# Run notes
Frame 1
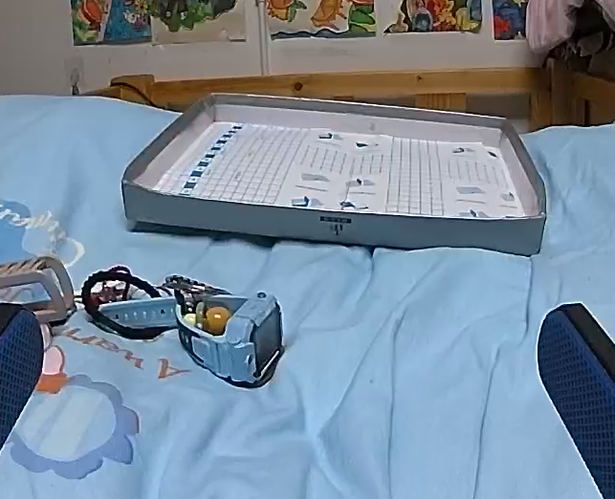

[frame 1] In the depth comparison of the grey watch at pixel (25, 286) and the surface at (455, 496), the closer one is the surface at (455, 496).
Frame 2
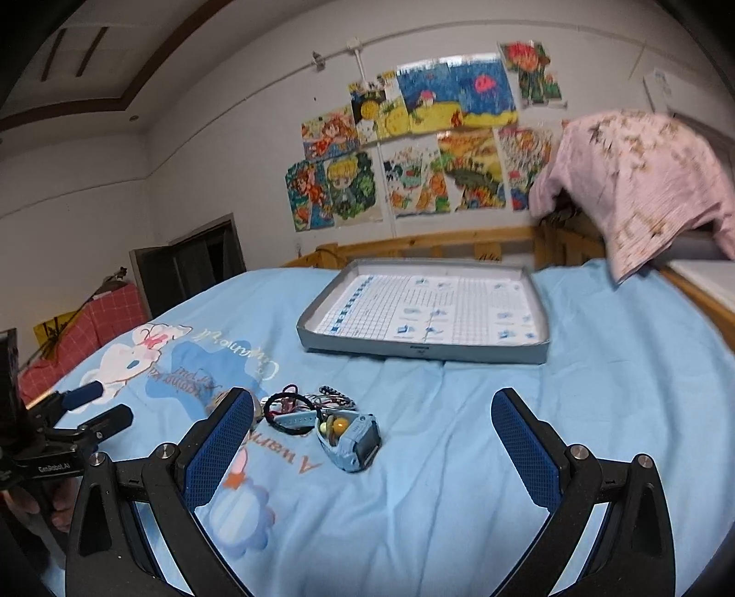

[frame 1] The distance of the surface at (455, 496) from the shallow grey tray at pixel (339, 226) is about 255mm.
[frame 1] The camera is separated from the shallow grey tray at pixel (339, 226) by 440mm.
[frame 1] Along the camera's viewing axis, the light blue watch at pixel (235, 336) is 301mm out.
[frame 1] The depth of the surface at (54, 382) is 255mm.
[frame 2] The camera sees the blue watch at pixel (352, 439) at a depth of 214mm.
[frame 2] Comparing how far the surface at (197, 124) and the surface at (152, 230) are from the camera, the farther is the surface at (152, 230).
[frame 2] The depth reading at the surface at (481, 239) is 1098mm.
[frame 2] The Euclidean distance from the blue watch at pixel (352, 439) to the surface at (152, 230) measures 2767mm.
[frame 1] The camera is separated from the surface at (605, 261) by 353mm.
